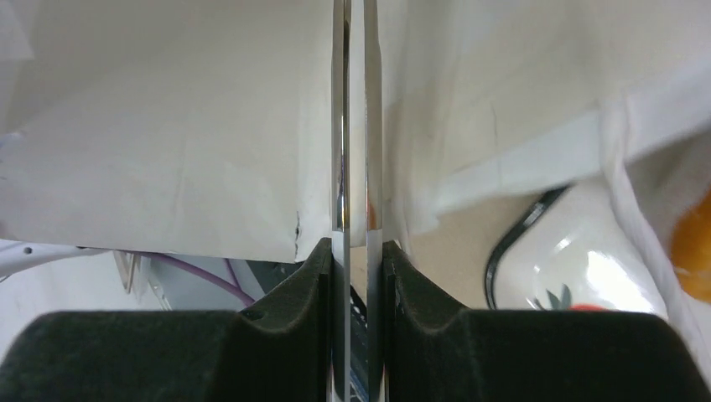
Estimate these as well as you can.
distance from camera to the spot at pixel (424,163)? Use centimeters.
21.2 cm
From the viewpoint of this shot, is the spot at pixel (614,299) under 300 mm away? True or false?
True
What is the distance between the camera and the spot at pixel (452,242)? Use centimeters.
23.9 cm
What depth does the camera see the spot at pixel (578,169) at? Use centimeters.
17.0 cm
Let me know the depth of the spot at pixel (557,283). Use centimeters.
19.4 cm
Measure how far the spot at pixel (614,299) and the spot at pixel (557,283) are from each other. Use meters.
0.026 m
